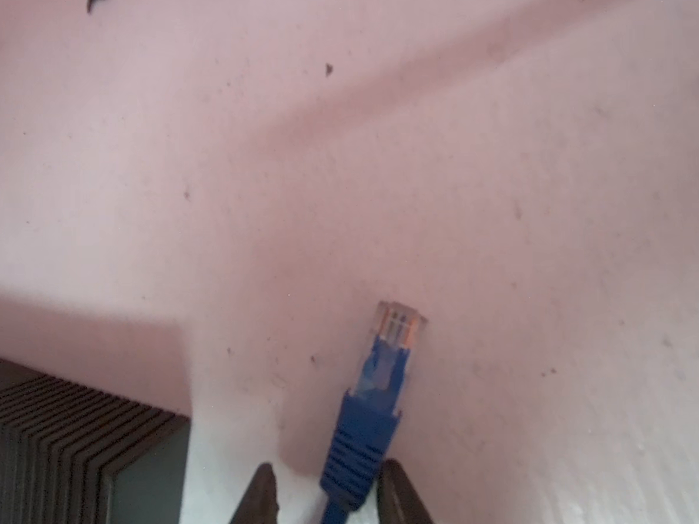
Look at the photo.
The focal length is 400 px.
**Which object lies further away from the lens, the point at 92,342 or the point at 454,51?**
point at 92,342

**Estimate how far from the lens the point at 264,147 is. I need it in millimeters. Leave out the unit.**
102

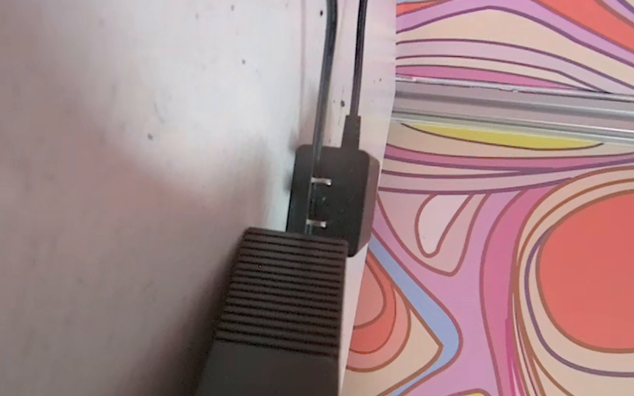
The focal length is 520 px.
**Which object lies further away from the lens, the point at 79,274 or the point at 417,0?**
point at 417,0

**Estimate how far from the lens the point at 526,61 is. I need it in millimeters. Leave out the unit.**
576

